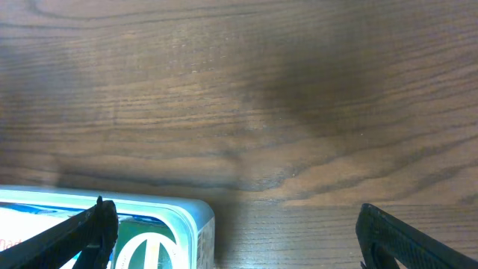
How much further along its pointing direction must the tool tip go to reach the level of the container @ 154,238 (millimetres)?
It's 54 millimetres.
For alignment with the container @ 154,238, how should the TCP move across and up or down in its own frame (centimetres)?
Move 5.9 centimetres to the left and 7.0 centimetres down.
